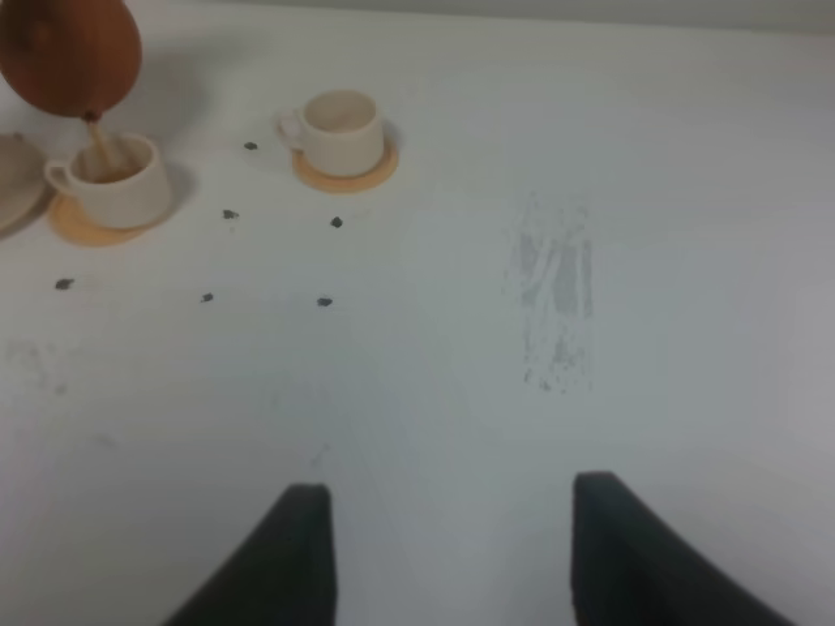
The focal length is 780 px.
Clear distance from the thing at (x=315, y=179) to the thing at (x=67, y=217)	0.095 m
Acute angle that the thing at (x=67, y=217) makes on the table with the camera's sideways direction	17 degrees
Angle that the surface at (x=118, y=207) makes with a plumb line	7 degrees
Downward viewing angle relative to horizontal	47 degrees
